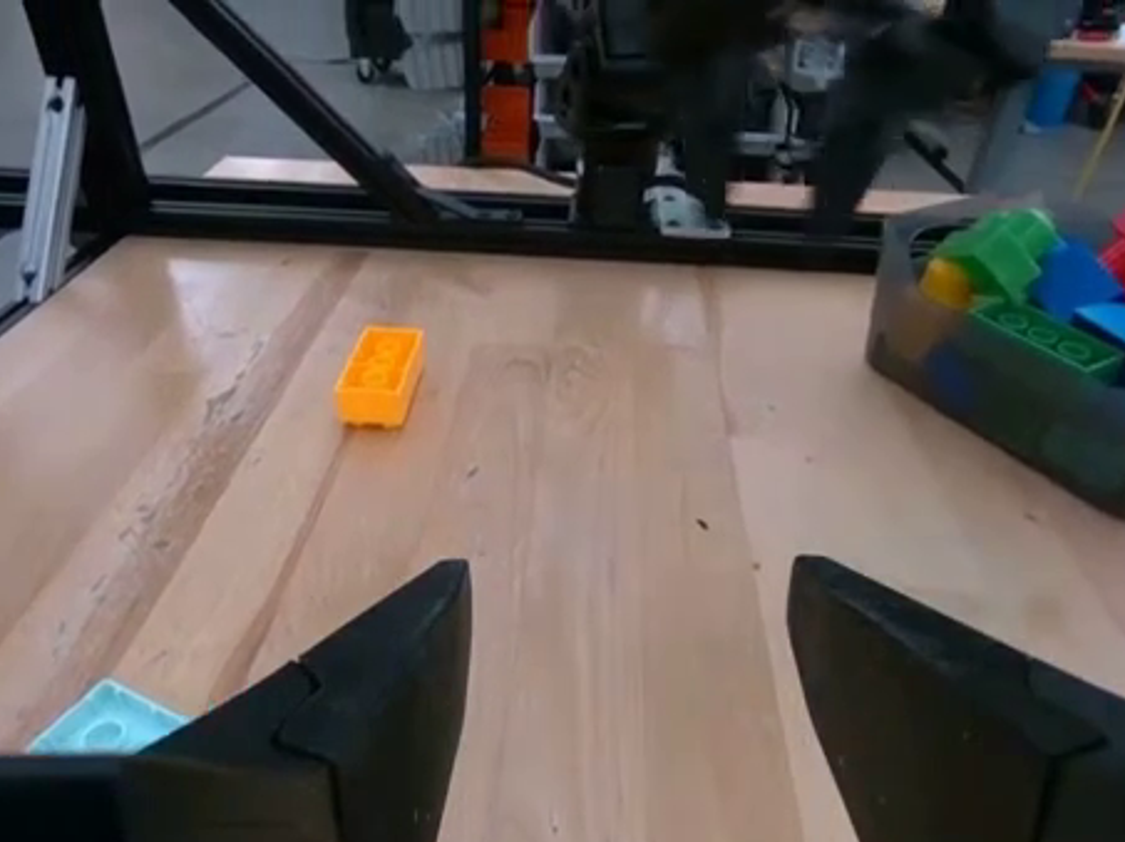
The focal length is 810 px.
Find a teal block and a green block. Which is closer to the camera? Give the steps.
Teal block: at (112, 724), depth ~ 25.2 cm
Green block: at (1056, 339), depth ~ 37.6 cm
Depths: 25.2 < 37.6
Closer to the camera: teal block
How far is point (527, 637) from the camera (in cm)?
30.0
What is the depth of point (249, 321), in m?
0.490
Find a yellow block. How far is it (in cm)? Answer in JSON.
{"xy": [947, 284], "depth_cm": 41.4}
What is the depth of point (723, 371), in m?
0.459
